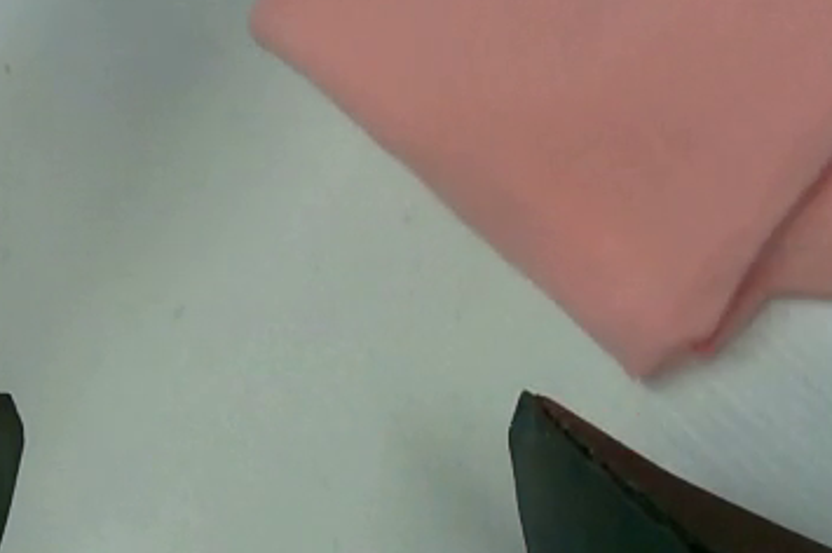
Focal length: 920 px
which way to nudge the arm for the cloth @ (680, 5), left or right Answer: Right
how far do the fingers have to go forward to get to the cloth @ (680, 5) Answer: 5.3 in
